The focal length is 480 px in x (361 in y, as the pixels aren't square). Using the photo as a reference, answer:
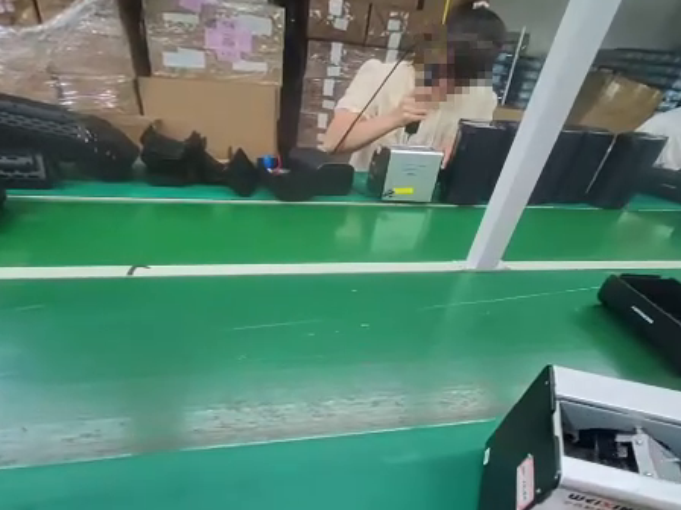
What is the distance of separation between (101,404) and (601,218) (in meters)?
1.399

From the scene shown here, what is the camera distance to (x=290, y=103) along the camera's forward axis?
11.335ft

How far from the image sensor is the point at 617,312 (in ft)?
2.234

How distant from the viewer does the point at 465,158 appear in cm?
118.8

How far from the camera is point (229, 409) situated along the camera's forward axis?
42.1 centimetres

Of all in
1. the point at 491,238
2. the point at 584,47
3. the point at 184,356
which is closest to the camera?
the point at 184,356

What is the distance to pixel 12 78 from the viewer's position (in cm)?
285.9

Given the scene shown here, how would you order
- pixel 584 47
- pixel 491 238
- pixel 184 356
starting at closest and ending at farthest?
pixel 184 356 < pixel 584 47 < pixel 491 238

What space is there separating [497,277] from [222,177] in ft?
2.254

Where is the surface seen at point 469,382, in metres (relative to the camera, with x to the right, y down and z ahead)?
(0.145, 0.188, 0.508)

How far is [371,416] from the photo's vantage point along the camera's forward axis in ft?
1.411

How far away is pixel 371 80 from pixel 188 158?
56.3 centimetres

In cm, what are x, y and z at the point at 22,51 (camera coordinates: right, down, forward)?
(-160.1, -131.1, 277.9)

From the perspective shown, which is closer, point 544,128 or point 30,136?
point 544,128

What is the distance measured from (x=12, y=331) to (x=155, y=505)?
359 mm

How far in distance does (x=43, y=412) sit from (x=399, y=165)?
3.119 feet

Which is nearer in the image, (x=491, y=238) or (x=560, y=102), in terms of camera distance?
(x=560, y=102)

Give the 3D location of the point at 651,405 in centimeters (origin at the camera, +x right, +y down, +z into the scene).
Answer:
(19.9, 12.7, 28.8)

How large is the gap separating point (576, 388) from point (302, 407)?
0.250 meters

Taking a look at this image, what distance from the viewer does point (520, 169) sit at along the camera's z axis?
75.1 cm

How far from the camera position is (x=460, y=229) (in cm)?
129.6

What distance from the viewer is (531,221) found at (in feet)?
4.492

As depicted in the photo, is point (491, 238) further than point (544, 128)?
Yes
